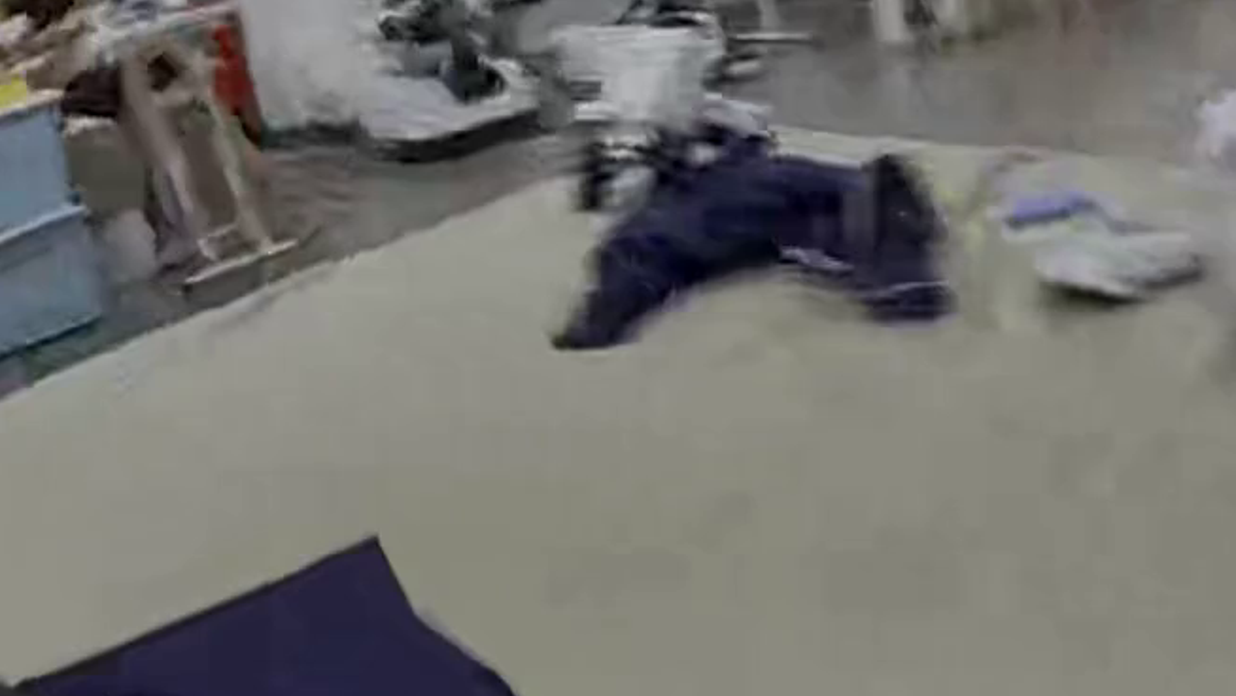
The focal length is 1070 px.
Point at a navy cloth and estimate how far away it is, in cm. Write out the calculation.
Position in the image: (745, 207)
Edges: (597, 247), (938, 217)
Span in the image = sqrt((938 - 597)^2 + (247 - 217)^2) = 342 px
Real span ≈ 27.2 cm
Depth = focal length * real span / span in the image = 1070 * 27.2 / 342 = 85.1 cm
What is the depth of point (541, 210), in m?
1.156
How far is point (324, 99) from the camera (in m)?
4.032
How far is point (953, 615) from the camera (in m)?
0.454
